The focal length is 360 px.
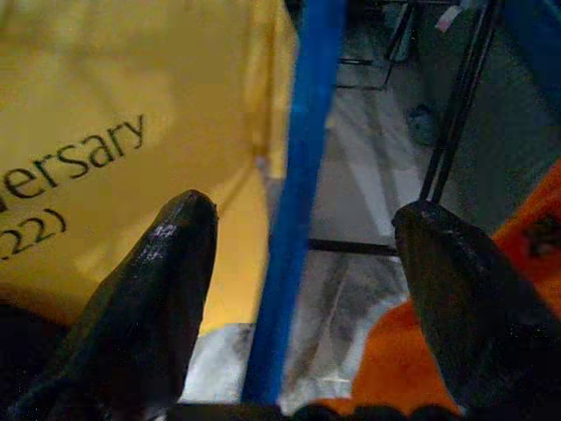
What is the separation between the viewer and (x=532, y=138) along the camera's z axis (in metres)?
0.523

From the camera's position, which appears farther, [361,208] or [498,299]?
[361,208]

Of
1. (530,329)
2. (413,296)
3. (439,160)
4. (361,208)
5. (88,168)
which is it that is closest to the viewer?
(530,329)

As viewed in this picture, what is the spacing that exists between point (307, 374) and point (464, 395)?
72.2 cm

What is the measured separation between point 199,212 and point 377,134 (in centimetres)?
101.4

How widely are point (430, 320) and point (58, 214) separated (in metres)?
0.228

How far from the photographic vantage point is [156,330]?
61 millimetres

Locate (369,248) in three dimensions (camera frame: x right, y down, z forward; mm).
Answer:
(215, 102, 864)

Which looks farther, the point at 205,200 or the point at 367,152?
the point at 367,152

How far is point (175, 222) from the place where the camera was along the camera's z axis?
0.262ft

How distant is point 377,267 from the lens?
33.79 inches

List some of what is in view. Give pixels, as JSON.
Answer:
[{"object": "blue hanger bar", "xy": [294, 176]}]

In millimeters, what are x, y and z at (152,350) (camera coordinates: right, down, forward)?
(-22, 25, 61)

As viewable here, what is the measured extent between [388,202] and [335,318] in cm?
32.9

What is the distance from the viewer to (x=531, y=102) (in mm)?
529

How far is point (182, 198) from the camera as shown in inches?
3.69

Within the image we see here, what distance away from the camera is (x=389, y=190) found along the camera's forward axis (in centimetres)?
93.2

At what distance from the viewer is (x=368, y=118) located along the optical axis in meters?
1.068
